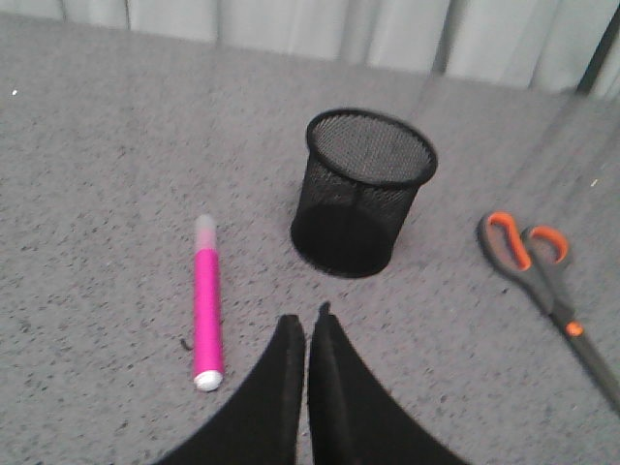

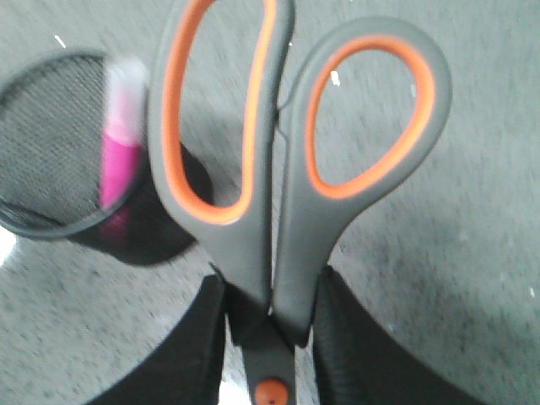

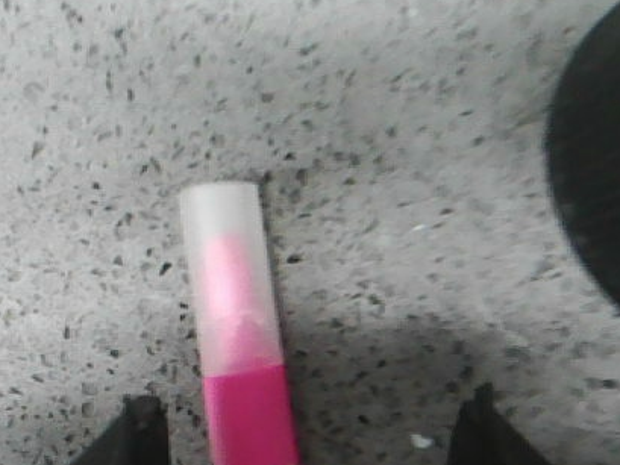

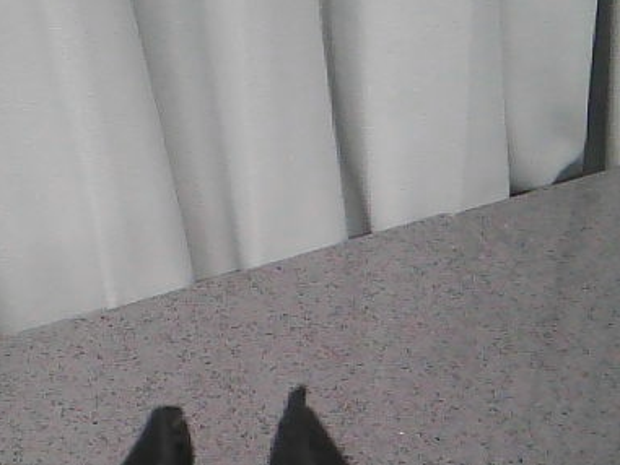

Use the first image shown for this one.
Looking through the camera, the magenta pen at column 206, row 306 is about 30 cm away.
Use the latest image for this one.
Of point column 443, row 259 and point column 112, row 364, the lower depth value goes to point column 112, row 364.
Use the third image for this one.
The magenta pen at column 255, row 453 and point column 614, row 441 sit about 7 cm from each other.
